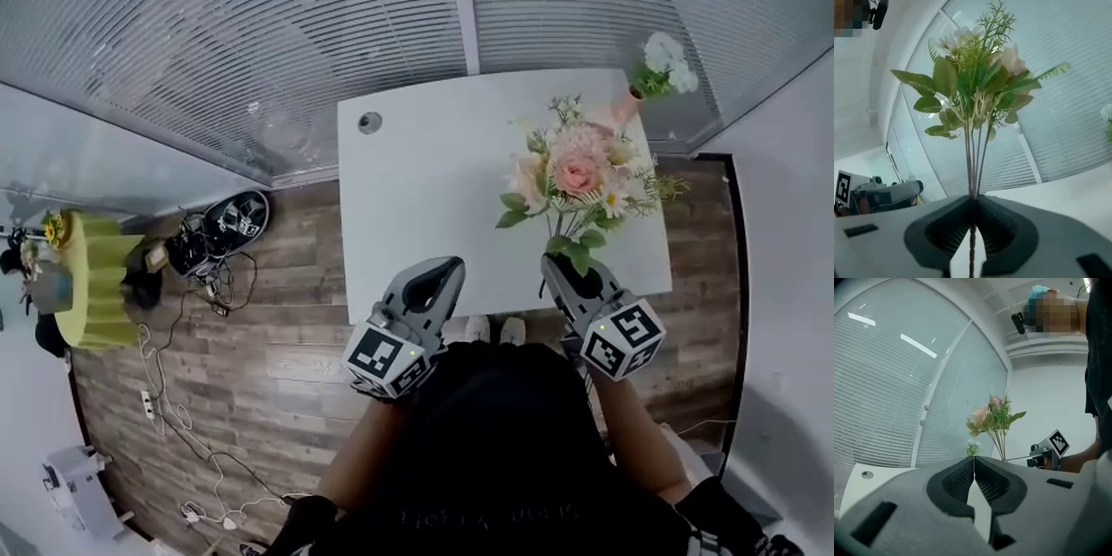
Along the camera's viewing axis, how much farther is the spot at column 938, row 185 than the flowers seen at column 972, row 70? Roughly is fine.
45 inches
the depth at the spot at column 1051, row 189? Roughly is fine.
16 inches
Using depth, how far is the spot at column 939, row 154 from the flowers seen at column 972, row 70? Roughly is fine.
40 inches
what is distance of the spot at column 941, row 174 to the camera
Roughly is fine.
45 inches
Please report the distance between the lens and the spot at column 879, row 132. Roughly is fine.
120 inches
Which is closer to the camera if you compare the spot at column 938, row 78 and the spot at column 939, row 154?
The spot at column 938, row 78
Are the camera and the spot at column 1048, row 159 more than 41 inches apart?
No
